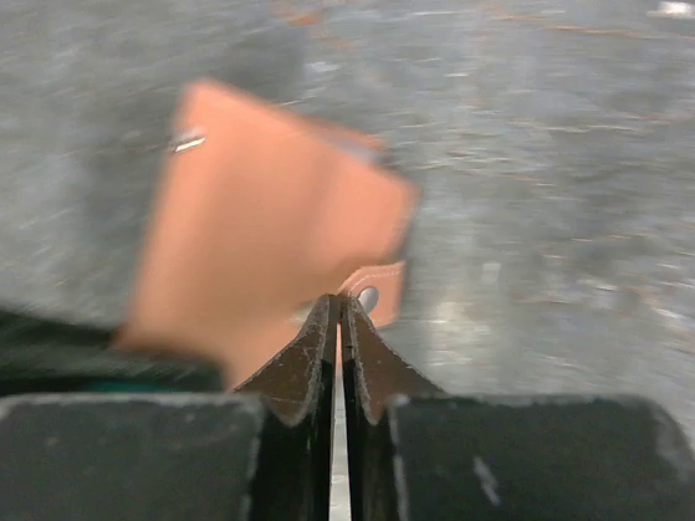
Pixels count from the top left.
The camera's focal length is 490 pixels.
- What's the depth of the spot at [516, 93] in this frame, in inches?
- About 7.0in
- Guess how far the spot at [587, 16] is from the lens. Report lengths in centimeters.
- About 17.4cm
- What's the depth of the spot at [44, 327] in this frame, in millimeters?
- About 116mm
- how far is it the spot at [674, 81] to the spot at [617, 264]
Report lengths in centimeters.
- About 6.9cm
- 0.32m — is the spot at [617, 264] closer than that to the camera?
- Yep
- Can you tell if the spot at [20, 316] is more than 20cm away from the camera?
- Nope
